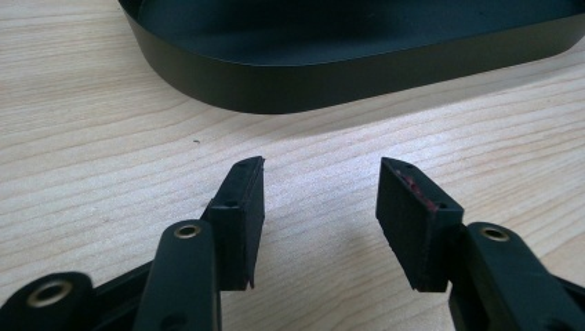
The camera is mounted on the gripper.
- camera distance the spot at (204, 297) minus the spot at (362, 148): -85 mm.
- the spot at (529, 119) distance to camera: 151 mm.
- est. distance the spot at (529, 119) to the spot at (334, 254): 125 mm.
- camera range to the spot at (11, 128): 130 mm.
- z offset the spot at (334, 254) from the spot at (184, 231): 43 mm.
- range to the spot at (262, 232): 115 mm.
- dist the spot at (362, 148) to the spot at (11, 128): 155 mm.
